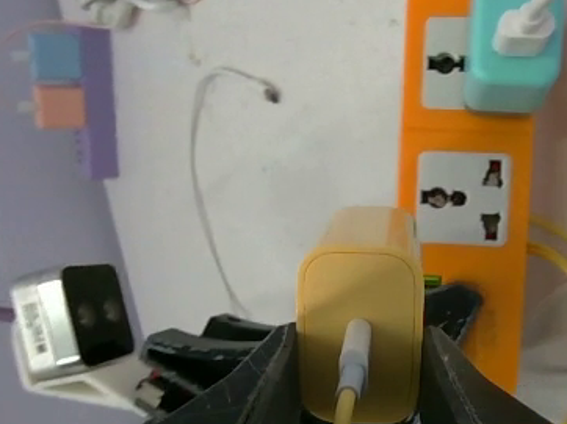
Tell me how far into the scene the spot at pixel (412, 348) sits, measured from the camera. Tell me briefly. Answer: Seen from the camera, the spot at pixel (412, 348) lies at a depth of 12.7 centimetres.
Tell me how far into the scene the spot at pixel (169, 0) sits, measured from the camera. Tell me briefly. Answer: Seen from the camera, the spot at pixel (169, 0) lies at a depth of 50.4 centimetres.
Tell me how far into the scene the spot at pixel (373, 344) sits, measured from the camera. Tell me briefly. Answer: Seen from the camera, the spot at pixel (373, 344) lies at a depth of 12.9 centimetres.
